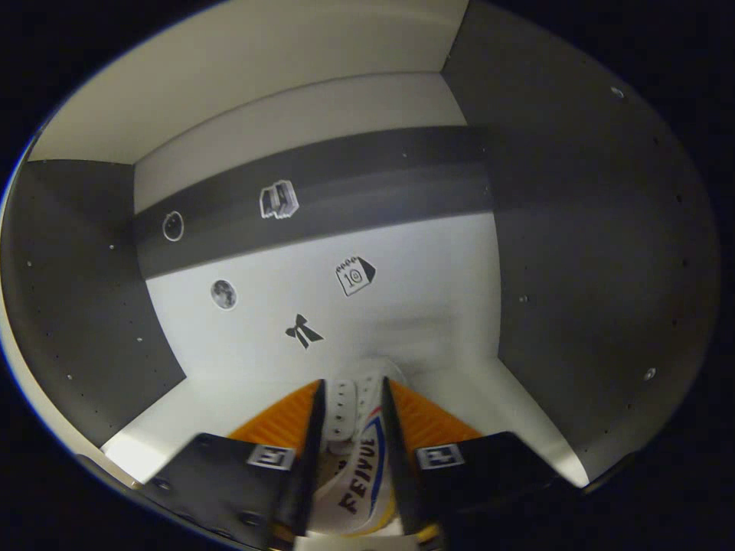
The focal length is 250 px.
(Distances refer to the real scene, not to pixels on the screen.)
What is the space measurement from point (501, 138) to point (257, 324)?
350 mm

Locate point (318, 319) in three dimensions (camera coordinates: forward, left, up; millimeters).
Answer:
(266, 54, -56)

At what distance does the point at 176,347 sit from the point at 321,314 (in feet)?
0.89

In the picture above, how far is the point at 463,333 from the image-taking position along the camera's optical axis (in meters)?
0.27

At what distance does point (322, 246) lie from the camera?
24.9 cm

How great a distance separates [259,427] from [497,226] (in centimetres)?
28.0

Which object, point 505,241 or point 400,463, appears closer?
point 400,463

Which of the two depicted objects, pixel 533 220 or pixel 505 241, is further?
pixel 505 241

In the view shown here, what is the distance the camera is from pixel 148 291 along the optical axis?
26.7cm

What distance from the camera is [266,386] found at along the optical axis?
0.922ft

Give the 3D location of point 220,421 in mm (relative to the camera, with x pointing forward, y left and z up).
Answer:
(203, 175, -200)

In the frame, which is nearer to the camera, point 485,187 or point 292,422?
point 292,422

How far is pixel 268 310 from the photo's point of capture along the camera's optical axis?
10.45 inches

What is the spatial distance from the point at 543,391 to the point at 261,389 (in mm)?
334

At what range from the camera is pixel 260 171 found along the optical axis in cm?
23.2

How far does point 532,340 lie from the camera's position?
190mm

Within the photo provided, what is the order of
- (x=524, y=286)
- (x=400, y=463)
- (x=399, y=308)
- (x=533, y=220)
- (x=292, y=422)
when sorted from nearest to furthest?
(x=400, y=463) < (x=292, y=422) < (x=533, y=220) < (x=524, y=286) < (x=399, y=308)

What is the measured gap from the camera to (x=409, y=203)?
0.781 ft

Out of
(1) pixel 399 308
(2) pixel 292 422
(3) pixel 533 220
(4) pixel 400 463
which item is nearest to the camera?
(4) pixel 400 463

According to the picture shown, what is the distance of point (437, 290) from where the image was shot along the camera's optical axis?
256 millimetres

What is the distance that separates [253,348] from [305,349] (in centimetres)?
7.3

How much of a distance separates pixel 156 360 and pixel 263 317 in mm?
223

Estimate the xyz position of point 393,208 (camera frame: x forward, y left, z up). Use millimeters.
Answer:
(239, -27, 77)
